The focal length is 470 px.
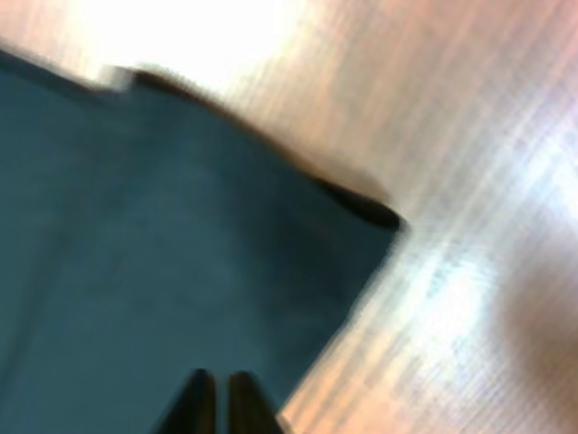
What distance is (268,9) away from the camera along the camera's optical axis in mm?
150

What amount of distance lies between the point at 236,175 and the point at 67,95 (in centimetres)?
6.7

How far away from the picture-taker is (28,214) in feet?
0.58

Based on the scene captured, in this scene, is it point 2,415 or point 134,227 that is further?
point 2,415

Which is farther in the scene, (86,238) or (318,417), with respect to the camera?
(318,417)

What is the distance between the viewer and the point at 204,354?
19.5 centimetres

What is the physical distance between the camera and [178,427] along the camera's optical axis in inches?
2.59

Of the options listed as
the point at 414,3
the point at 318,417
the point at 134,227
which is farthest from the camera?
the point at 318,417

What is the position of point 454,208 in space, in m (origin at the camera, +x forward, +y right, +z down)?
(0.171, 0.056, -0.003)

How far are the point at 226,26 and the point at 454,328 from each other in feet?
0.45

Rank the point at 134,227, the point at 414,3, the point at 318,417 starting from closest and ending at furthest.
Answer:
the point at 414,3 < the point at 134,227 < the point at 318,417

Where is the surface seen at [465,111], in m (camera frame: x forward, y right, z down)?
(0.160, 0.055, -0.033)

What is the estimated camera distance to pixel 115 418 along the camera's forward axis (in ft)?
0.69

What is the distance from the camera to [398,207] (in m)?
0.17

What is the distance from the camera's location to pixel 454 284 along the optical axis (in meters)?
0.18

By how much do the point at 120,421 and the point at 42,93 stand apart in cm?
14.9

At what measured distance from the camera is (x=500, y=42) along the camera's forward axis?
0.500ft

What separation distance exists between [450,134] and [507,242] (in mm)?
44

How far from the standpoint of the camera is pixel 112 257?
0.18 metres

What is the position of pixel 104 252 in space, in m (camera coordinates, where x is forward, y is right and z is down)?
(0.180, -0.074, 0.014)

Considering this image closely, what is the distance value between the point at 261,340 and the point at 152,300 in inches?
1.86

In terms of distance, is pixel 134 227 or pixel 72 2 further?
pixel 134 227
